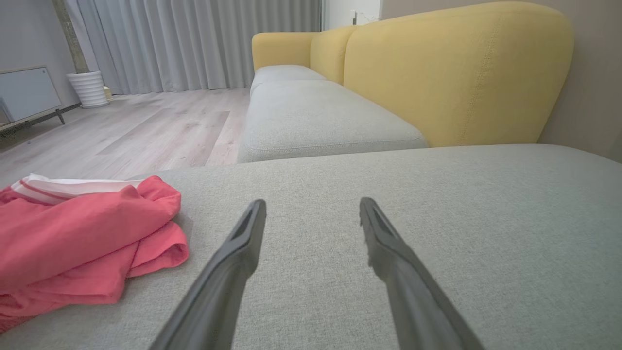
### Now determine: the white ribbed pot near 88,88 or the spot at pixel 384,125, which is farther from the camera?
The white ribbed pot near 88,88.

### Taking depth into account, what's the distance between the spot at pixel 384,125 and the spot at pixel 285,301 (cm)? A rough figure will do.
Around 63cm.

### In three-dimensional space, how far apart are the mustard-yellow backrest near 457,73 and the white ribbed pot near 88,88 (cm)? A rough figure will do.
Around 350cm.

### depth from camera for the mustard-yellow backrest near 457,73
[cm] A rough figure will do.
Around 63cm.

